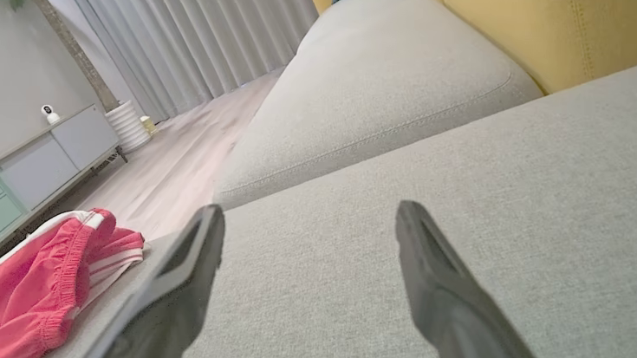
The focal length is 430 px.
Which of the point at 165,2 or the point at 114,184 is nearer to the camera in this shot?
the point at 114,184

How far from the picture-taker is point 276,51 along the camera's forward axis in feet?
12.51

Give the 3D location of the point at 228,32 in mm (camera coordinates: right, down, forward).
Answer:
(-801, -1300, 3774)

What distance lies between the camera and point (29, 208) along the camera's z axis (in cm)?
234.1

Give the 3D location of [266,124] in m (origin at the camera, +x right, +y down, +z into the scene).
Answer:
(-0.104, -0.109, 0.848)

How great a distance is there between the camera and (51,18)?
322.1 cm

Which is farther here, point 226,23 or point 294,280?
point 226,23

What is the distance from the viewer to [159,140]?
11.129 feet

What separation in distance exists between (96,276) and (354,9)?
163.6cm

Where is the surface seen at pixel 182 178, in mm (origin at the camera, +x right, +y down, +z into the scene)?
(-694, -4, 2156)

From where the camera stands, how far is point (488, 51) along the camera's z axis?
71.3 cm

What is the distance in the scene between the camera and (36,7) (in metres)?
3.25

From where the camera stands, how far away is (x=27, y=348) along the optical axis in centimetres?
37.8

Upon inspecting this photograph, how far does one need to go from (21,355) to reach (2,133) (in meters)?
2.95

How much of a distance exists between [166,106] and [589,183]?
4250mm

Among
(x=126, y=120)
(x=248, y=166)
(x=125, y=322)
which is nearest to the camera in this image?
(x=125, y=322)

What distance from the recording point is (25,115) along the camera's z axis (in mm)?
2886

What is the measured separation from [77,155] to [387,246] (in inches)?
117.54

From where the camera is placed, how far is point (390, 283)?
0.27 m

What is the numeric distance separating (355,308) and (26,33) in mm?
3773

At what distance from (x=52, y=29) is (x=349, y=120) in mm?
3606

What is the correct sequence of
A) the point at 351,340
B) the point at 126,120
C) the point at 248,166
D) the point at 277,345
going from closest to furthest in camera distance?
the point at 351,340 → the point at 277,345 → the point at 248,166 → the point at 126,120

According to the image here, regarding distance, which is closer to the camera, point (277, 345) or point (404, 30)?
point (277, 345)
